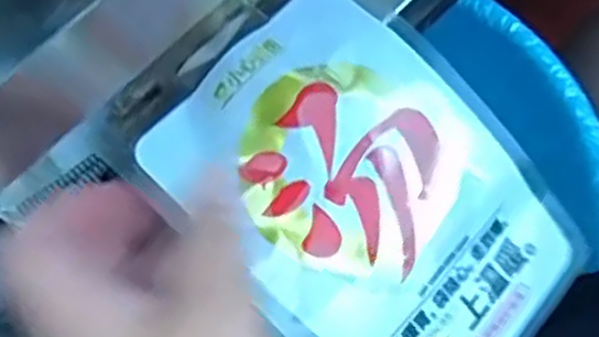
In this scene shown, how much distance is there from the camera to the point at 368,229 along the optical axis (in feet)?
1.04

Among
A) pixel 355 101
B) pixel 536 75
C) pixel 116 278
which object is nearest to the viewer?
pixel 116 278

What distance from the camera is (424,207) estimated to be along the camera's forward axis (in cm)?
32.5

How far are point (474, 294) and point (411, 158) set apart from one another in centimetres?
5.9

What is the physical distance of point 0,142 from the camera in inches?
12.47

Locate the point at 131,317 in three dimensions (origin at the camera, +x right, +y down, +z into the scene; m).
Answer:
(-0.056, 0.050, 0.280)

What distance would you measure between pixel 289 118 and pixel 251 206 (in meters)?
0.04

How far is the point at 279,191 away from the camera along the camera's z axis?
12.65 inches

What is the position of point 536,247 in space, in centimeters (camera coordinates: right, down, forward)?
(9.8, 3.3, 34.6)

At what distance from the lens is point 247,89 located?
331 mm

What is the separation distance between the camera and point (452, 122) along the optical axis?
342 millimetres

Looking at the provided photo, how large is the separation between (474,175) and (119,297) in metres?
0.15

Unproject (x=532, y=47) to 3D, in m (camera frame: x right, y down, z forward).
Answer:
(0.153, -0.079, 0.556)

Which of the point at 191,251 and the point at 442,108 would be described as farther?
the point at 442,108

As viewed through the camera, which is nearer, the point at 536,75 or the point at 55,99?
the point at 55,99

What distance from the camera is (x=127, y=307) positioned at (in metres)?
0.28

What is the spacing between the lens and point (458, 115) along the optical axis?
1.128ft

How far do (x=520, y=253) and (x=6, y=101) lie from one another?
20.9 cm

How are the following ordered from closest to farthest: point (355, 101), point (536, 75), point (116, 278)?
point (116, 278) → point (355, 101) → point (536, 75)

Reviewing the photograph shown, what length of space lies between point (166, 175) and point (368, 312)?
0.302ft

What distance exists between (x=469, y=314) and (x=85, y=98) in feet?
0.57

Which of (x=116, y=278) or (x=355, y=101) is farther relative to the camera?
(x=355, y=101)

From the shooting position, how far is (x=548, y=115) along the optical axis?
1.791 ft
